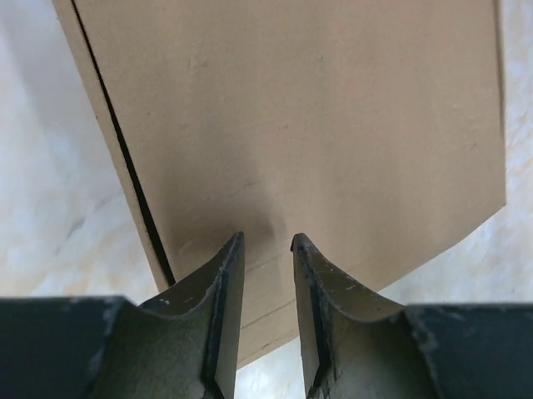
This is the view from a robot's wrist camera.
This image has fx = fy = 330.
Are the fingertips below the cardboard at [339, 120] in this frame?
yep
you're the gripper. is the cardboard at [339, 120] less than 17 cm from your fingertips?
yep
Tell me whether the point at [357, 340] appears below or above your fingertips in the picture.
below
